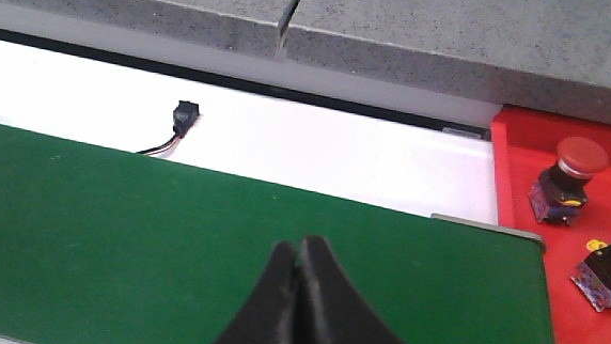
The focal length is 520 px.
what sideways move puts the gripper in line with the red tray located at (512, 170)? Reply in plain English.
The left-right offset of the red tray located at (512, 170) with respect to the end effector is 201 mm right.
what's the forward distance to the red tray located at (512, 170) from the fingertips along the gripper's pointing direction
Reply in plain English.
Along the gripper's pointing direction, the red tray located at (512, 170) lies ahead of the fingertips by 364 mm.
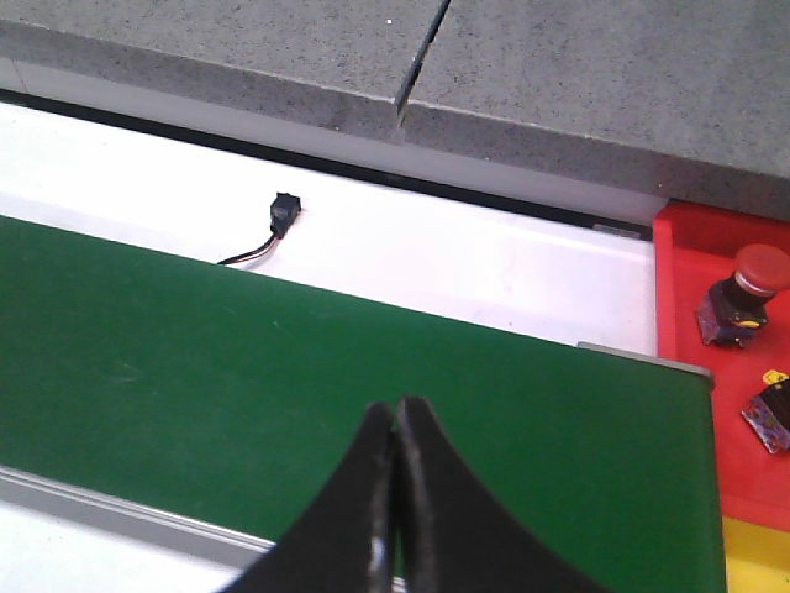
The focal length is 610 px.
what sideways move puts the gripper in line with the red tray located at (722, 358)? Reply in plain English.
The left-right offset of the red tray located at (722, 358) with respect to the end effector is 230 mm right.
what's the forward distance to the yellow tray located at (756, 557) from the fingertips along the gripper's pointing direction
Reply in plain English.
Along the gripper's pointing direction, the yellow tray located at (756, 557) lies ahead of the fingertips by 175 mm.
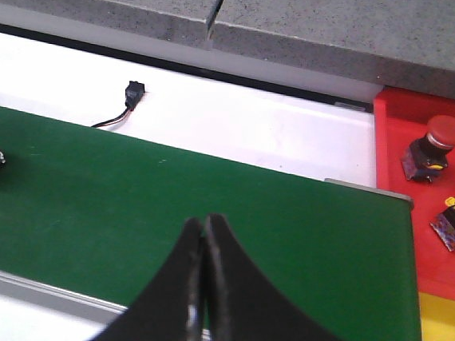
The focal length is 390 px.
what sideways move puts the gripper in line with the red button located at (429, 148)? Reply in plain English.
The left-right offset of the red button located at (429, 148) with respect to the end effector is 229 mm right.
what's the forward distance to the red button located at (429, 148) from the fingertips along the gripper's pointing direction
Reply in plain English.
Along the gripper's pointing direction, the red button located at (429, 148) lies ahead of the fingertips by 282 mm.
